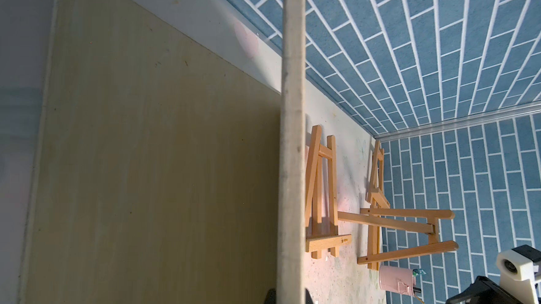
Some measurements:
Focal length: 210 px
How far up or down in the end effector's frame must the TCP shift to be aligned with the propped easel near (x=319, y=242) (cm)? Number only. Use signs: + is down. 19.4
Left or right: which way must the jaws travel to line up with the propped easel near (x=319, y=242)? right
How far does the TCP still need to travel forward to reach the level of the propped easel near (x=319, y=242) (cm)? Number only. 23.0
